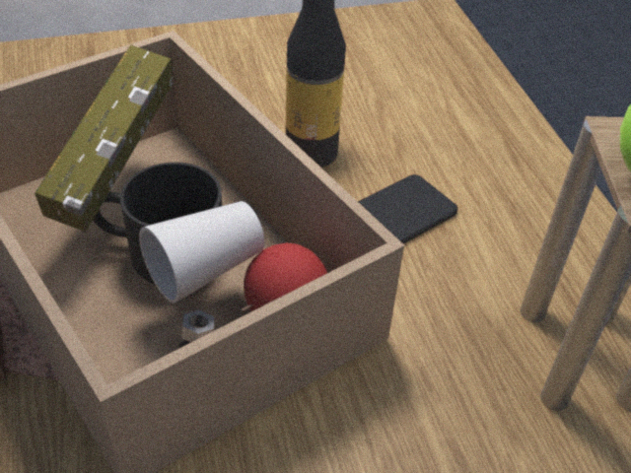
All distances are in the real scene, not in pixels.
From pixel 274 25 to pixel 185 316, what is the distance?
554mm

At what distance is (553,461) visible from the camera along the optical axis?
0.645m

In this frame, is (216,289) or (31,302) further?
(216,289)

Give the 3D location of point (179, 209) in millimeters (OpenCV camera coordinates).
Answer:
(-135, -27, 801)

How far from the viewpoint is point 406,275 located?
78.2 centimetres

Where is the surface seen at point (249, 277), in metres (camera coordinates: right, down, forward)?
(-0.056, 0.035, 0.685)

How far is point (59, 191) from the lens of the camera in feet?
2.262

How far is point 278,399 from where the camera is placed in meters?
0.669

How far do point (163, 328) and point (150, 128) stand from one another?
0.911ft

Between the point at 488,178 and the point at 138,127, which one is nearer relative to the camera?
the point at 138,127

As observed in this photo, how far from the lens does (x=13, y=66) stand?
1.005 meters

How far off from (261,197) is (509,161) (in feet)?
0.975

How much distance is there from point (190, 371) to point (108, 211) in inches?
12.09

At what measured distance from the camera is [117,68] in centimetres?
76.0

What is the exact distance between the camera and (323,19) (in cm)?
77.1

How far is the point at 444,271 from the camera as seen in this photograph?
788 mm
